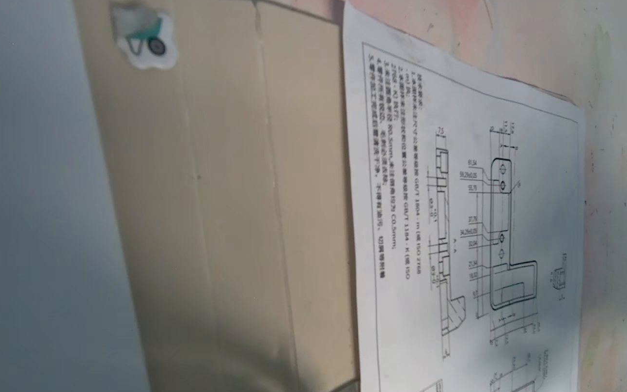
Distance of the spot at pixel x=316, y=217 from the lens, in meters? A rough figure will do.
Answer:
It's about 0.10 meters away.
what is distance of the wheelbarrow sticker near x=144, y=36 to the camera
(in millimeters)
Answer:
Its depth is about 77 millimeters.
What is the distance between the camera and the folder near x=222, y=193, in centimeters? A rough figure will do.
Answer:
Approximately 8 centimeters.
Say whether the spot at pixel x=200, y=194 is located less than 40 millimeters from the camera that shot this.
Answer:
no
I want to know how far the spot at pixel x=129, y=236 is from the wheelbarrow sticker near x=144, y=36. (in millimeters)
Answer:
The distance is about 40 millimeters.
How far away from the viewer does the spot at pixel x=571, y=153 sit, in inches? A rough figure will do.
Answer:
Roughly 9 inches from the viewpoint.
